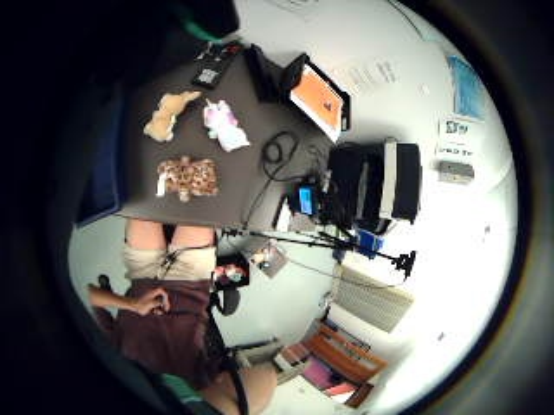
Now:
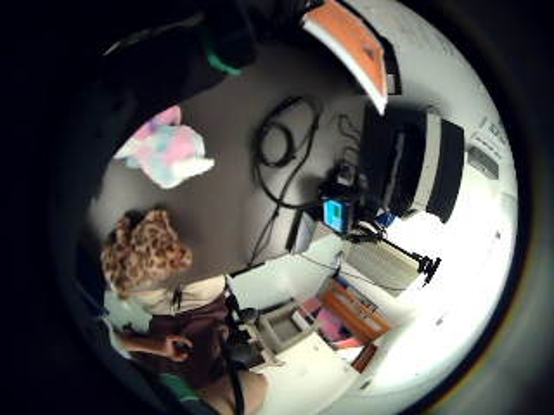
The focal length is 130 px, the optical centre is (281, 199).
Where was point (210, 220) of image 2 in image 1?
[232, 177]
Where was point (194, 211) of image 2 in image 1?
[226, 169]
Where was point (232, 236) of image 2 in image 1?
[240, 194]
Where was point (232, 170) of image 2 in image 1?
[250, 156]
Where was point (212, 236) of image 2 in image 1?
[229, 187]
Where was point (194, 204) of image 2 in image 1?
[228, 165]
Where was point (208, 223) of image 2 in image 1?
[230, 179]
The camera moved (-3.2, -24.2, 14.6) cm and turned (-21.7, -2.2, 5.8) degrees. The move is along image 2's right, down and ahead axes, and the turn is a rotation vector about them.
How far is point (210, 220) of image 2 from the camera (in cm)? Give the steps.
In image 1: (232, 177)
Lens distortion: too large to triangulate
Depth ≈ 21.5 cm
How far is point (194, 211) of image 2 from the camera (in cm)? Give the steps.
In image 1: (226, 169)
Lens distortion: too large to triangulate
Depth ≈ 19.3 cm
